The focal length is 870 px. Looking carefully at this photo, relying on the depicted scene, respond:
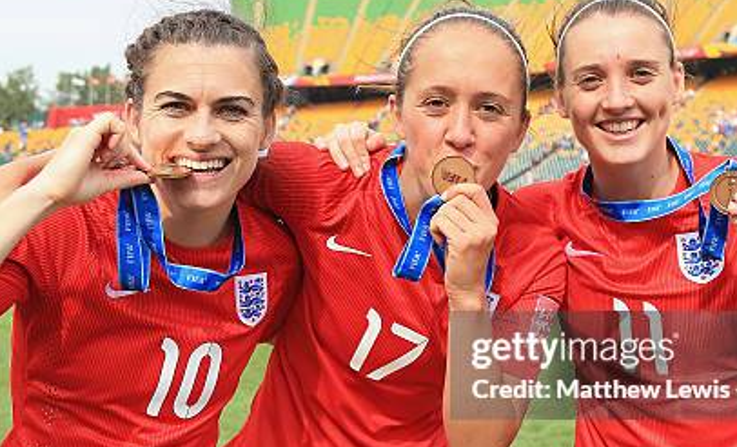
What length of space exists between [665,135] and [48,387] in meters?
1.83

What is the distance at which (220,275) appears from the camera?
7.53ft

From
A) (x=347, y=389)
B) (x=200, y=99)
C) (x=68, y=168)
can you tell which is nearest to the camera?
(x=68, y=168)

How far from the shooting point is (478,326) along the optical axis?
218 cm

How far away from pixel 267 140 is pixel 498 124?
0.66 metres

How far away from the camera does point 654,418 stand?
7.91 ft

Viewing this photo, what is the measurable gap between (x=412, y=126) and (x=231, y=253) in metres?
0.60

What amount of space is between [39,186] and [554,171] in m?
32.9

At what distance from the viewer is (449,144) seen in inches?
89.6

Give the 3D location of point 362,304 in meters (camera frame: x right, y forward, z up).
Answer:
(-0.02, 2.53, -0.24)

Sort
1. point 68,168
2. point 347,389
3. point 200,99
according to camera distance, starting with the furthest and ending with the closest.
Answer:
point 347,389 > point 200,99 > point 68,168

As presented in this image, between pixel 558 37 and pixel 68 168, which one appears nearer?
pixel 68 168

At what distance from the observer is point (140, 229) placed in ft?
7.01

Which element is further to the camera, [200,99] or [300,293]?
[300,293]

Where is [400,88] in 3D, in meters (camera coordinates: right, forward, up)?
(0.09, 2.54, 0.39)

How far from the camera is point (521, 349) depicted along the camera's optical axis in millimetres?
2341

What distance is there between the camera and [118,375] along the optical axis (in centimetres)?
216

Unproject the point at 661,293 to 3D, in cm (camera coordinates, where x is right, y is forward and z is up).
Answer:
(82, 243, -20)

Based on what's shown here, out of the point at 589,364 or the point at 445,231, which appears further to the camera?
the point at 589,364

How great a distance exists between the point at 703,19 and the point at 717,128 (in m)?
9.80

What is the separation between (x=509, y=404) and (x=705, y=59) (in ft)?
139

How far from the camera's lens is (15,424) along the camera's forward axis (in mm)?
2305

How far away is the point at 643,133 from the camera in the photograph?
2.42 meters
